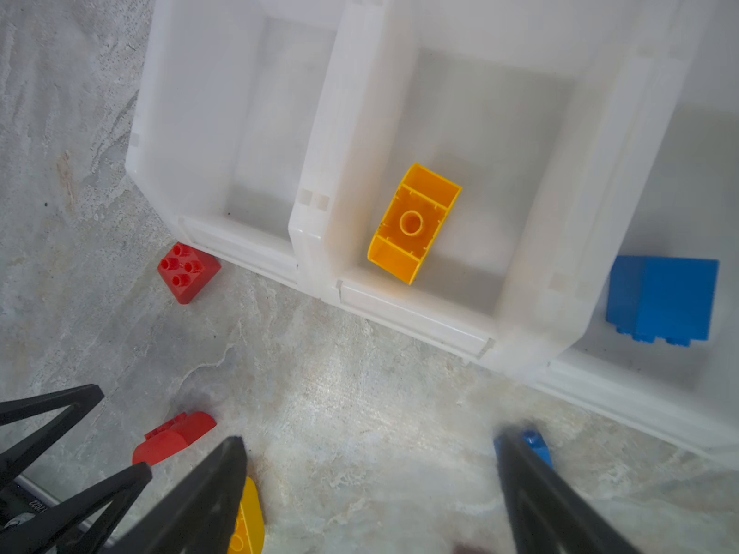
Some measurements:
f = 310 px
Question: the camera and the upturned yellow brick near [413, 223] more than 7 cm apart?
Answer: yes

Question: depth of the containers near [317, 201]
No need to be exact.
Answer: The camera is 15 cm from the containers near [317, 201].

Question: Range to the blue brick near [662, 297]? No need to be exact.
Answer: The blue brick near [662, 297] sits about 16 cm away.

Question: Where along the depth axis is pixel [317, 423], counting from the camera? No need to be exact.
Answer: Depth: 25 cm.

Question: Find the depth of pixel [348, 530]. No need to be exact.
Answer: Roughly 25 cm from the viewpoint.

